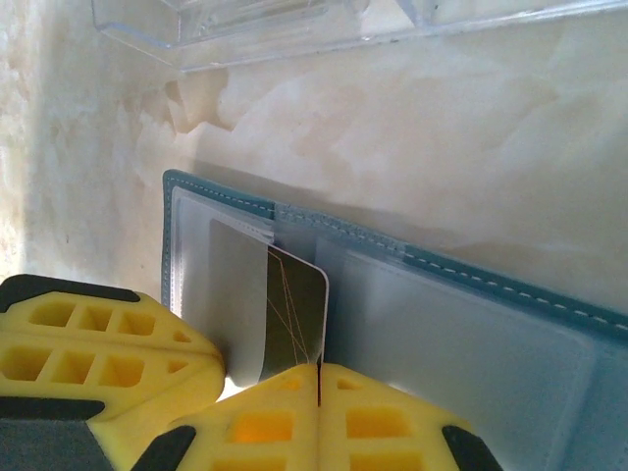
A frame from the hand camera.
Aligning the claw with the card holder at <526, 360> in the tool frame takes 4.2 cm to the right and 1.6 cm up.
